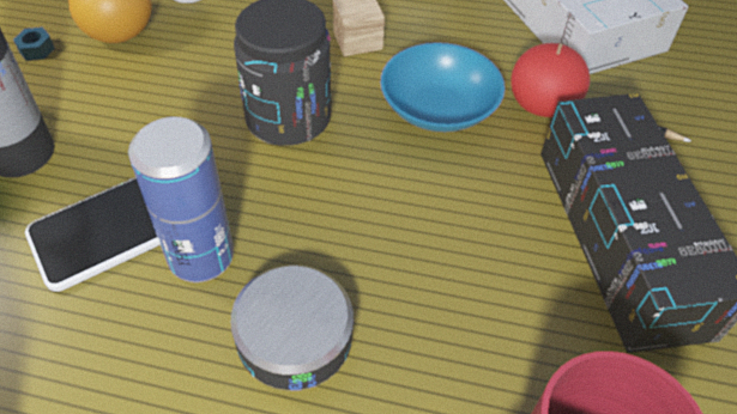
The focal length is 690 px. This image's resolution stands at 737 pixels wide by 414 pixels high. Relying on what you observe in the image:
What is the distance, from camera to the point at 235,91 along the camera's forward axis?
66.3 cm

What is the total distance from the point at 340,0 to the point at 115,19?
0.223m

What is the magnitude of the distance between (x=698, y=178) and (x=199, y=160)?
42.5 cm

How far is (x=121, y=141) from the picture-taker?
24.37 inches

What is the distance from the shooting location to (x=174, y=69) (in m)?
0.680

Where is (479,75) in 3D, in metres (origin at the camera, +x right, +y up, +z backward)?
(0.104, 0.124, -0.658)

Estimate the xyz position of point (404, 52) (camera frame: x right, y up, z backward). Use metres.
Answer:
(0.034, 0.147, -0.657)

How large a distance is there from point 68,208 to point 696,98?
576 mm

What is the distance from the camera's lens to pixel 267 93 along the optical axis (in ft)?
1.854

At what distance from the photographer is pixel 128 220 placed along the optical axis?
55.5 cm

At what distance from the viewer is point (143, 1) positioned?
0.671m

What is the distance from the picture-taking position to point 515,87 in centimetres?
62.9

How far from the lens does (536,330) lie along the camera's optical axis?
0.518 m

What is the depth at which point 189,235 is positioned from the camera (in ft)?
1.571

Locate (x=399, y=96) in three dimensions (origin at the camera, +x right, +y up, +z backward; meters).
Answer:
(0.029, 0.104, -0.651)
